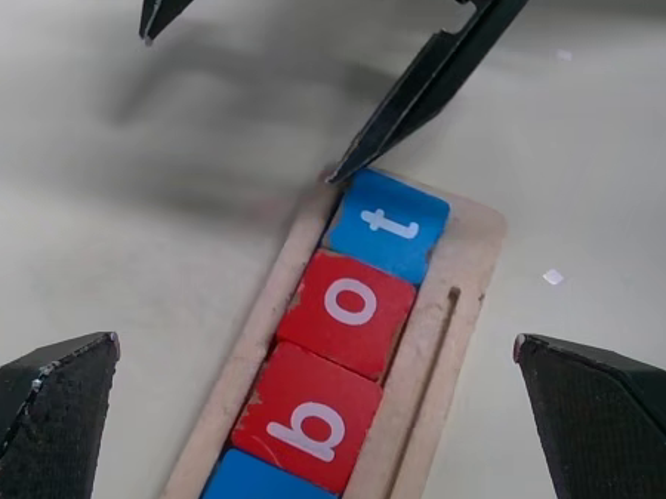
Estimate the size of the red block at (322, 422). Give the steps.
True span ≈ 3.2 cm
Edge pixels: (253, 390), (363, 442)
Apparent span = √((363 − 253)² + (442 − 390)²) = 122 px
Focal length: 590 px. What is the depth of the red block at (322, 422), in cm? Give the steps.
Depth = focal length × true span ÷ apparent span = 590 × 3.2 ÷ 122 = 15.5 cm
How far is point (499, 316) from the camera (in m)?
0.177
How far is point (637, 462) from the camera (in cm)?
7.0
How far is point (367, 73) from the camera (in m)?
0.211
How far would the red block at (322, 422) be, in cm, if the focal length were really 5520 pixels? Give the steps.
Depth = focal length × true span ÷ apparent span = 5520 × 3.2 ÷ 122 = 144.8 cm
